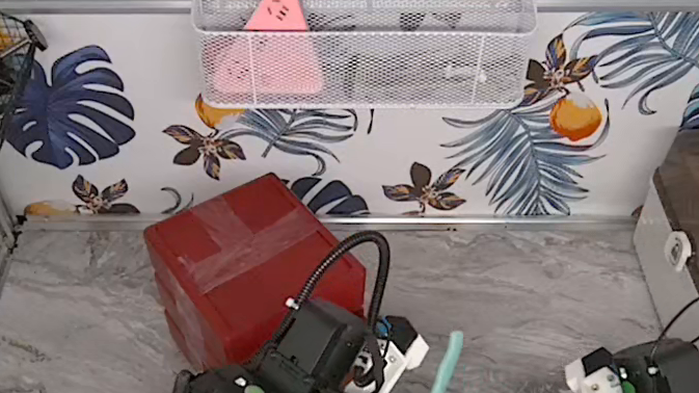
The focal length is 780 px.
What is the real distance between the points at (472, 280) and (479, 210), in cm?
15.0
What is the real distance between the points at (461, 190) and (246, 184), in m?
0.416
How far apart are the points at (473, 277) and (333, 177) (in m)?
0.266
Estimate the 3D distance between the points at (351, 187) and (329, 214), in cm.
6.8
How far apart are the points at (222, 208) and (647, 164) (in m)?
0.661
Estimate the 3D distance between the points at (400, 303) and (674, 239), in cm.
38.3
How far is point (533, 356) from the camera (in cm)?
108.3
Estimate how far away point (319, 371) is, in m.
0.643
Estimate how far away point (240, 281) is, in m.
0.878
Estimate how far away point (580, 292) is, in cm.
115.4
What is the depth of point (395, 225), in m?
1.294
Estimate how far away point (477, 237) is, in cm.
122.9
